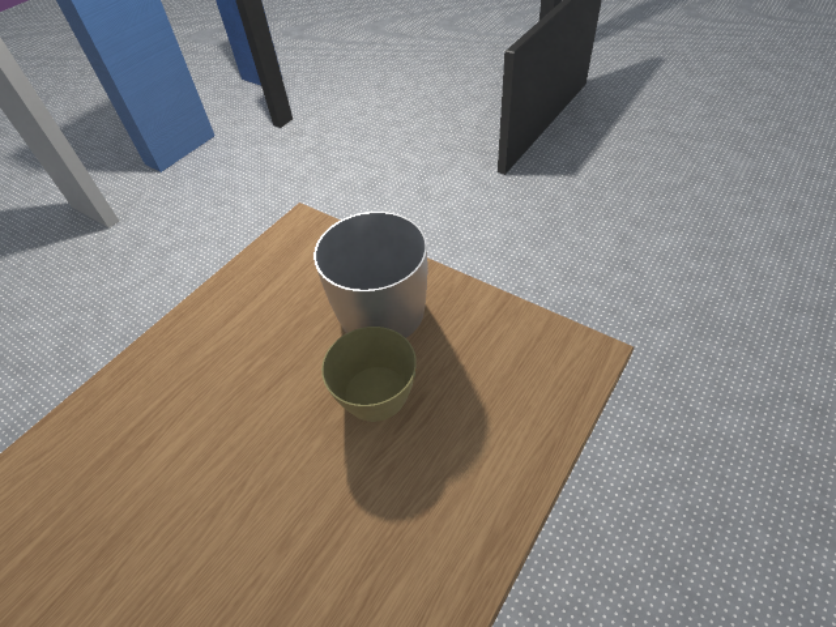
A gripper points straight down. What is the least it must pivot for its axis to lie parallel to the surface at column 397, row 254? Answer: 5°
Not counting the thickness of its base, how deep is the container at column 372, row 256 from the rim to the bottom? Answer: 106 mm
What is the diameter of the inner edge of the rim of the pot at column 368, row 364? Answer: 98 mm
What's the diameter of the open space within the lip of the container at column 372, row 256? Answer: 125 mm
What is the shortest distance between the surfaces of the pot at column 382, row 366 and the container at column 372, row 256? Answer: 10 mm
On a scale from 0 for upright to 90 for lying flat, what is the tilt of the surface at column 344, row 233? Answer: 1°
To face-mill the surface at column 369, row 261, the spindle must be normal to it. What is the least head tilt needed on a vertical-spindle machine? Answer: 84°
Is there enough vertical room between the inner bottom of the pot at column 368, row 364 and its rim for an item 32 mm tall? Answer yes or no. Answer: Yes
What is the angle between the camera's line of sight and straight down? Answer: 39°
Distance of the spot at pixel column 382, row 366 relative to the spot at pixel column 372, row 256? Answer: 152 mm
